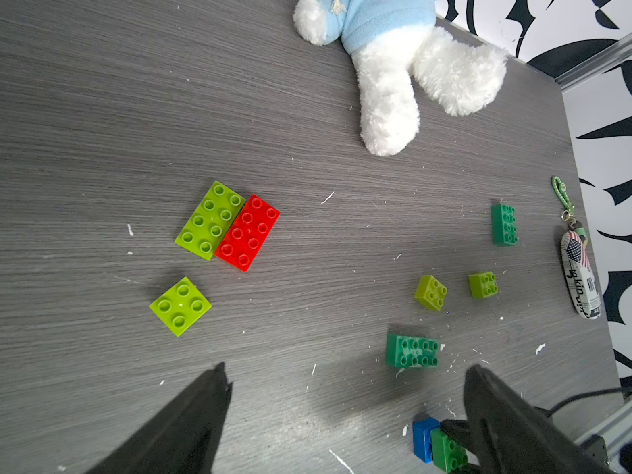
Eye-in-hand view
### If the gripper sweeps from the far right of the camera view to the far left, does it pass the red brick @ (247,232) before or after passing its current position?
after

### After mirroring the image top-to-bottom, on which side of the gripper, right or left, would the long lime brick @ (210,220) sit?
left

### If a marble started at the long lime brick @ (210,220) and rolled straight toward the left edge of the photo, would it cross the photo's centre line?
no

